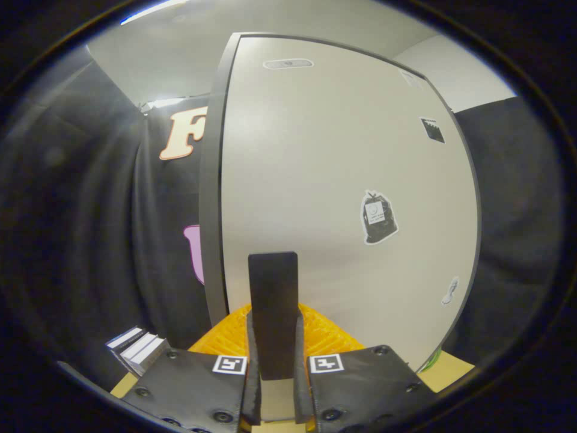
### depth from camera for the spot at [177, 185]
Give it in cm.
66.4 centimetres

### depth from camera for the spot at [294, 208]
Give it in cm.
15.9 centimetres

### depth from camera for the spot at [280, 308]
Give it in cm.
11.4 centimetres

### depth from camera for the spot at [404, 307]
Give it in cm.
16.0 centimetres

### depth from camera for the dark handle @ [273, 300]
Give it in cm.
11.5 centimetres

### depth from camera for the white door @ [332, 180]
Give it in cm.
16.4 centimetres

